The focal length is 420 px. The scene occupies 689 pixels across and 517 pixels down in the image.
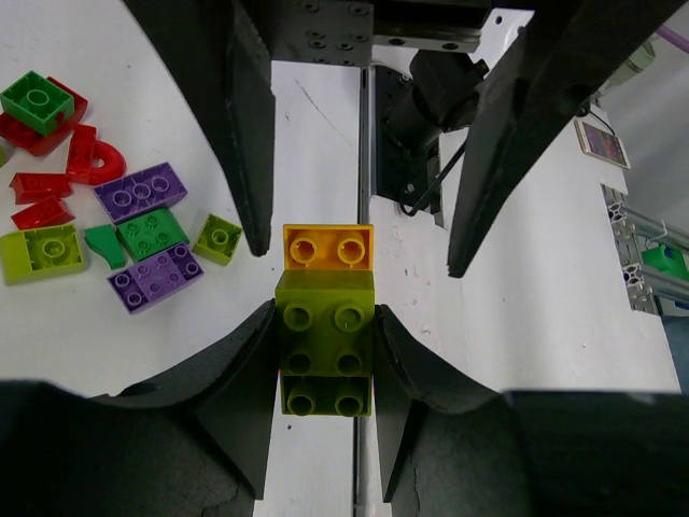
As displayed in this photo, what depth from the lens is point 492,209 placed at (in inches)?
5.35

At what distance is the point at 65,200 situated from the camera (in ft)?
1.058

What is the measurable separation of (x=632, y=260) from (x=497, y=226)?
0.318 metres

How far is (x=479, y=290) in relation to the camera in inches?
20.82

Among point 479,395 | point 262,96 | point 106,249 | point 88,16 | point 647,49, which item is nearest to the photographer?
point 479,395

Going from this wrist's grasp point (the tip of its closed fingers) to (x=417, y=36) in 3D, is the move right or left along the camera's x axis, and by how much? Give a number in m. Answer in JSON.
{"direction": "right", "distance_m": 0.032}

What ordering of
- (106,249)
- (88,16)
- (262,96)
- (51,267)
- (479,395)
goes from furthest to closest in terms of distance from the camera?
(88,16) > (106,249) > (51,267) > (262,96) > (479,395)

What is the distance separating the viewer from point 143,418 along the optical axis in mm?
47

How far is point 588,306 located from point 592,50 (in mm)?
631

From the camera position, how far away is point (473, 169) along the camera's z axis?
14.3 cm

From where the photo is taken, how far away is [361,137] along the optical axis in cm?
51.3

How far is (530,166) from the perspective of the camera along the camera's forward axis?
12.4 cm

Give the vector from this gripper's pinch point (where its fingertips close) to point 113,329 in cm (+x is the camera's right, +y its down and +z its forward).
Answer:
(-16.4, 3.3, 16.0)

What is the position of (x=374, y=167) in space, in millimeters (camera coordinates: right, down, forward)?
(36, -108, 487)

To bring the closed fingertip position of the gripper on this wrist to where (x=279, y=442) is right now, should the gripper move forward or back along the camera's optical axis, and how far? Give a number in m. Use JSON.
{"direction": "forward", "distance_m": 0.192}

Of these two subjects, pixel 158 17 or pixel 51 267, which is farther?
pixel 51 267

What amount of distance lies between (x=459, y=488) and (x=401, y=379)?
1.32 inches

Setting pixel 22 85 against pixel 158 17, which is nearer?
pixel 158 17

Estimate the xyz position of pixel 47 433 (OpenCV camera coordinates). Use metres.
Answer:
(-0.026, 0.015, 0.037)

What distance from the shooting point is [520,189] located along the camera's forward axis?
640mm

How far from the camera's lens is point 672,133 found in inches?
36.35

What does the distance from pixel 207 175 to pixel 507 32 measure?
29.2 cm

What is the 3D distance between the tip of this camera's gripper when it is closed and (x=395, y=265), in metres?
0.316

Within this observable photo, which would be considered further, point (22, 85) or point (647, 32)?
point (22, 85)

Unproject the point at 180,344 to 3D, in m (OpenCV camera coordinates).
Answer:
(-0.128, 0.065, 0.329)

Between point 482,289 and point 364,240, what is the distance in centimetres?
42.5

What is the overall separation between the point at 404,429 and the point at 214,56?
9.6cm
